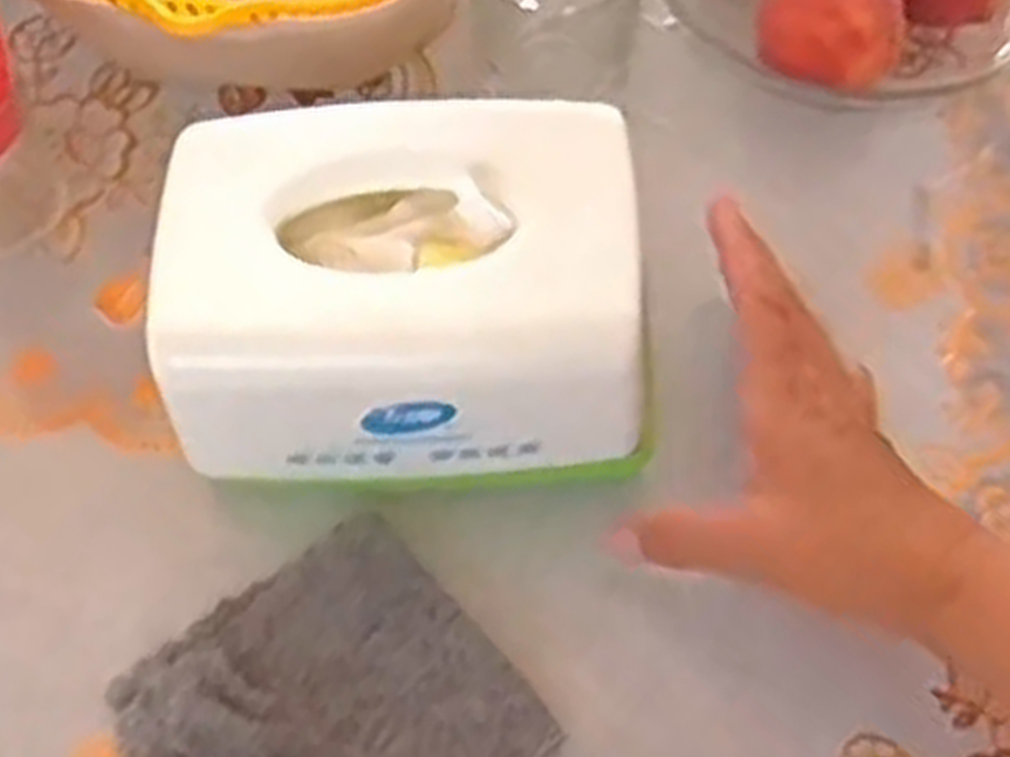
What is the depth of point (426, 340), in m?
0.48
